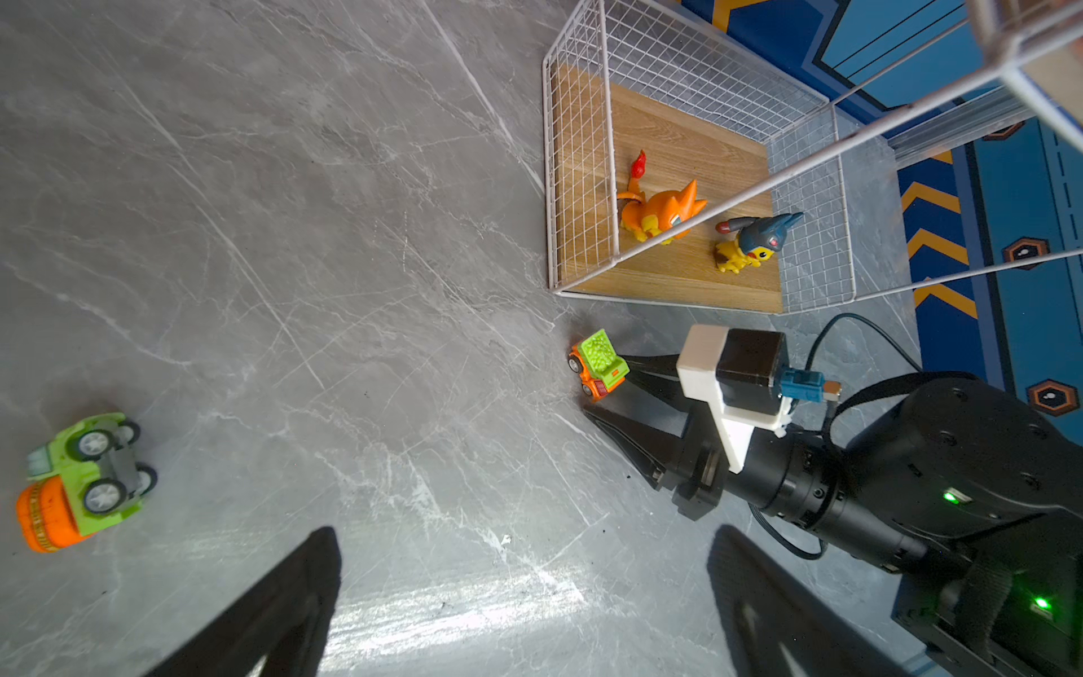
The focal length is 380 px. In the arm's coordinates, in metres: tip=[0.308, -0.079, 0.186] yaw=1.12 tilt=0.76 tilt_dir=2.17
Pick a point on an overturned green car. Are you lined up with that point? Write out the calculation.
Overturned green car: at (88, 474)
Where the gripper would land if lowered vertically: (408, 460)
Error right in the image: about -0.140 m
Error up in the image: about 0.005 m, ignoring height (the point only appears below the landing spot because of the viewpoint)
Image right, in the arm's axes = (cos(yaw), sin(yaw)) = (cos(1.12), sin(1.12)) = (0.436, 0.900)
Image up, in the arm's axes = (-sin(yaw), cos(yaw)) = (-0.900, 0.436)
Move = error right * image right + error up * image up = -0.140 * (0.436, 0.900) + 0.005 * (-0.900, 0.436) = (-0.066, -0.124) m
Goal = tip + move = (0.308, -0.079) + (-0.066, -0.124) = (0.242, -0.203) m
Distance to move = sqrt((-0.066)^2 + (-0.124)^2) = 0.140 m
Lined up (within 0.02 m)? 0.140 >= 0.02, so no
